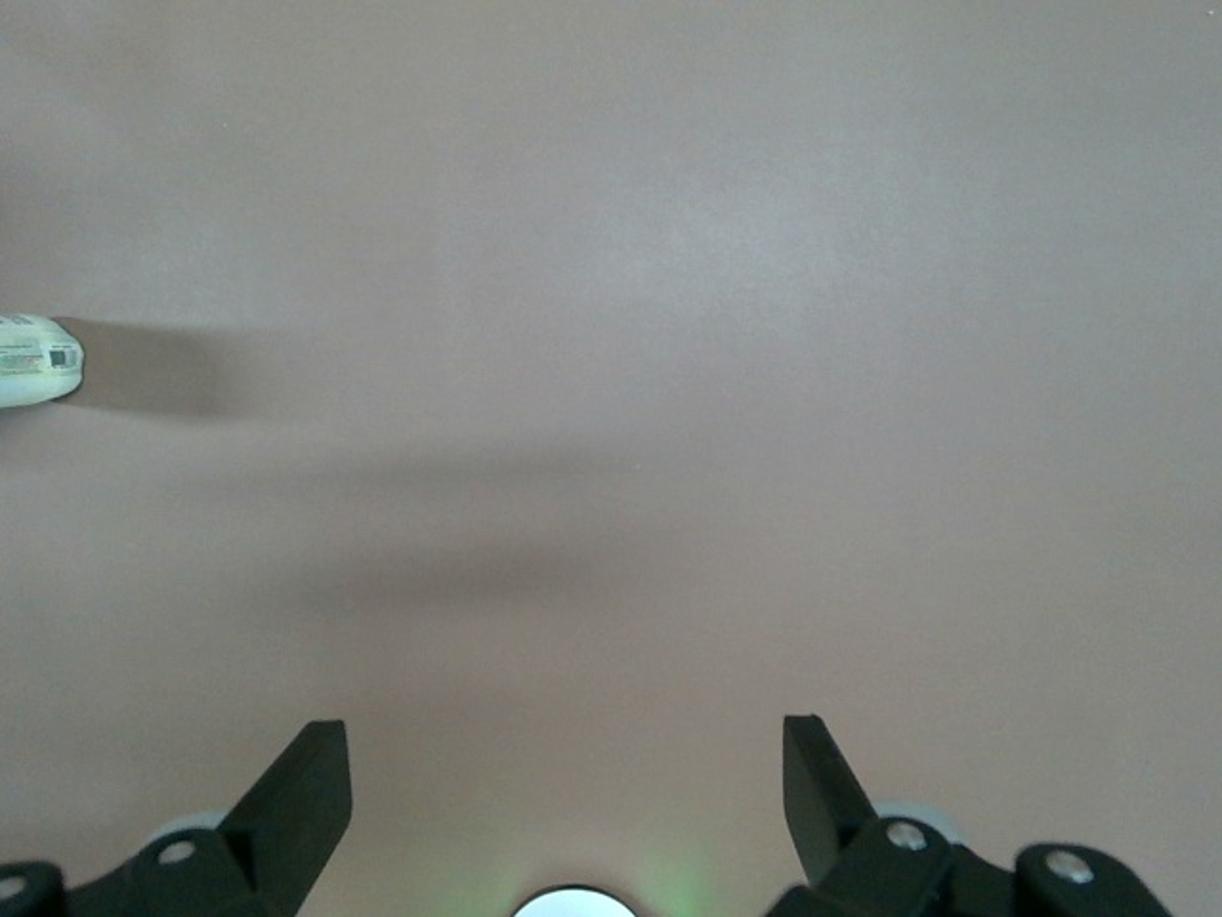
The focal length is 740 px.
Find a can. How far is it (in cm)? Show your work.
Pixel: (35, 362)
Endpoints: (42, 318), (42, 402)
Apparent size = 402 - 318 = 84 px
True size ≈ 6.8 cm
Depth = focal length * true size / apparent size = 740 * 6.8 / 84 = 59.9 cm
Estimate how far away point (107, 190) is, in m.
0.611
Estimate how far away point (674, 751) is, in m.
0.697
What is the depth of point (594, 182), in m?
0.605
